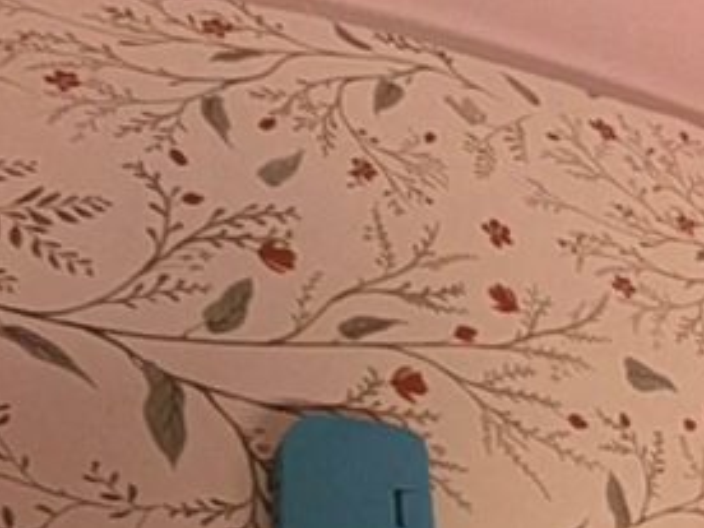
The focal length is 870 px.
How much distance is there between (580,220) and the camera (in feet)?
1.467

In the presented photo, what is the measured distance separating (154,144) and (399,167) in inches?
4.64

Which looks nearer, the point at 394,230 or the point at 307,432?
the point at 307,432

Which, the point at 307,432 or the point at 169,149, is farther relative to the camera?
the point at 169,149

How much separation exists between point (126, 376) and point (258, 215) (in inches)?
3.88

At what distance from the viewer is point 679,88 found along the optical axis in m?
0.578

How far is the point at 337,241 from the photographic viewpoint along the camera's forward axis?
0.371 m

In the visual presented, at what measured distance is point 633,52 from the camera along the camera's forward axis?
551 mm

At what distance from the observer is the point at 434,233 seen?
15.59 inches

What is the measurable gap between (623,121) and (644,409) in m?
0.218

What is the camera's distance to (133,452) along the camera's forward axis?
27.8 centimetres

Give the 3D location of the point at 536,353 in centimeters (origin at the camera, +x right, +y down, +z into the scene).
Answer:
(8.1, 3.8, 37.5)

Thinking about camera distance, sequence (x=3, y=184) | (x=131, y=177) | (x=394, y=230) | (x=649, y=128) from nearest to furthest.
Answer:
(x=3, y=184) < (x=131, y=177) < (x=394, y=230) < (x=649, y=128)

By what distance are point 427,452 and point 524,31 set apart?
322 mm

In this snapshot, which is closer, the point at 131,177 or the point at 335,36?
the point at 131,177

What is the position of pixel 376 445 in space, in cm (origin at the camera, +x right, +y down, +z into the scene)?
(0.8, 6.2, 29.5)

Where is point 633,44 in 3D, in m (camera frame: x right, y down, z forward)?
(0.184, -0.148, 0.545)

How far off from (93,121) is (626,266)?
272 millimetres

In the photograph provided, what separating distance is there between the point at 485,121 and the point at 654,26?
0.160m

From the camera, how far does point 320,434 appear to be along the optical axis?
290 millimetres

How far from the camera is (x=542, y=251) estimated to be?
16.49 inches

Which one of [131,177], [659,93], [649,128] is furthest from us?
[659,93]

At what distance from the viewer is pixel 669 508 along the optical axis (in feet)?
1.150
